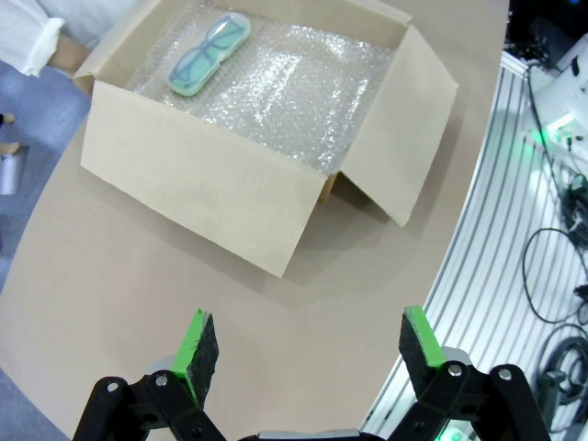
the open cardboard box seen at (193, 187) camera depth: 38 cm
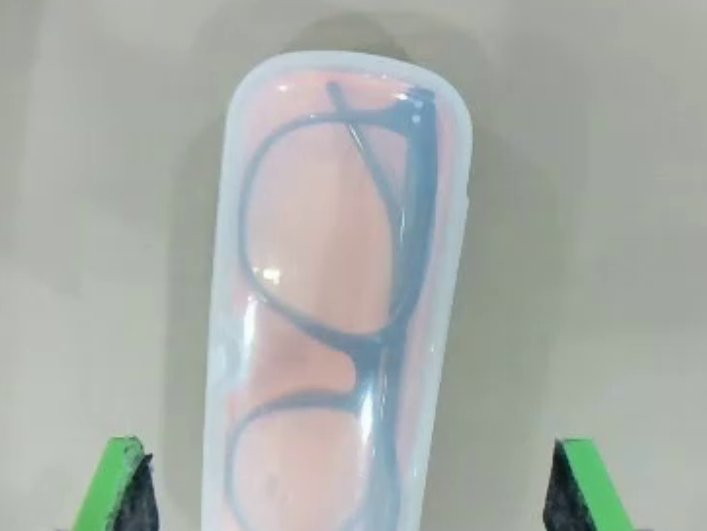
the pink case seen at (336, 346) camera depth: 20 cm
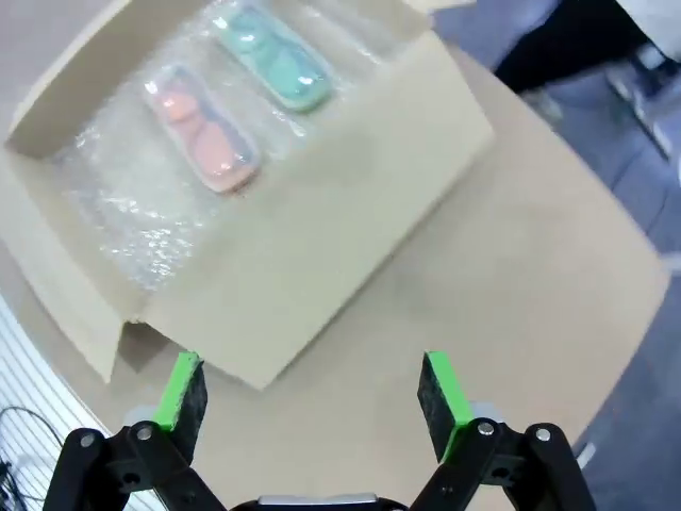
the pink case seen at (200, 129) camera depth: 37 cm
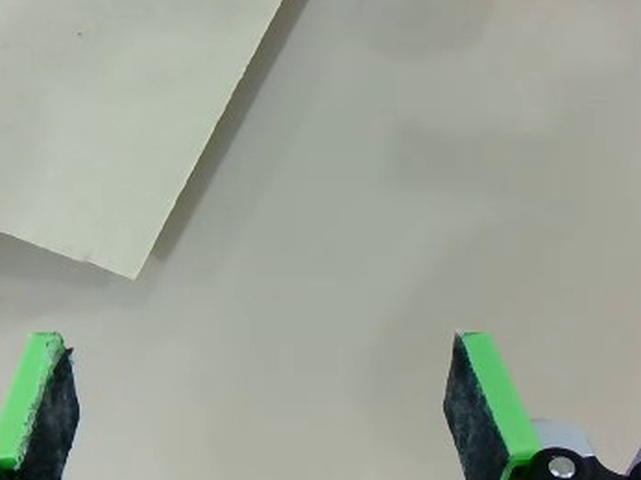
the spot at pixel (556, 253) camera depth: 38 cm
